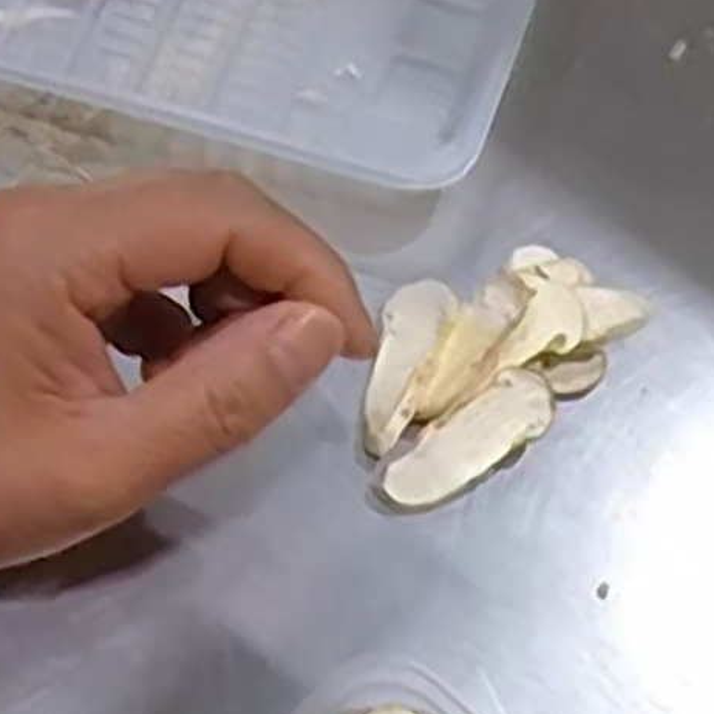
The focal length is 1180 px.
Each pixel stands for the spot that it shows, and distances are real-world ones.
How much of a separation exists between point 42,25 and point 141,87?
0.044 metres

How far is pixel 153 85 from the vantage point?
1.318ft

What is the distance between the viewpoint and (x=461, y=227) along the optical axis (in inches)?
15.36

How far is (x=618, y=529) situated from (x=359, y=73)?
6.89 inches

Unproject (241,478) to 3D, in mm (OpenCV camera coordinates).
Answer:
(-34, 36, 341)

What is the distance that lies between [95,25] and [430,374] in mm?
174

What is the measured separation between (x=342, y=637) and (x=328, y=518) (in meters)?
0.035

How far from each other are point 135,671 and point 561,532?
127 millimetres

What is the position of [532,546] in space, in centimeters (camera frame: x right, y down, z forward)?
(4.9, 5.4, 33.6)

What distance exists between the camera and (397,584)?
32.7cm

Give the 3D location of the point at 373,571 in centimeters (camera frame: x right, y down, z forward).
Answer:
(0.4, 6.0, 32.9)

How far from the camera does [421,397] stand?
34.2 cm

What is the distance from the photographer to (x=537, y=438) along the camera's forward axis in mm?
346

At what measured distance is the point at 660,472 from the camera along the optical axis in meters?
0.351

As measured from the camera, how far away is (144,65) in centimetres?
40.4

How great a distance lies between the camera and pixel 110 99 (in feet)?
1.316

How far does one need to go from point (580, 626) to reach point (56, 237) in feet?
0.591

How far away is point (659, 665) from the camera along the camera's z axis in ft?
1.061
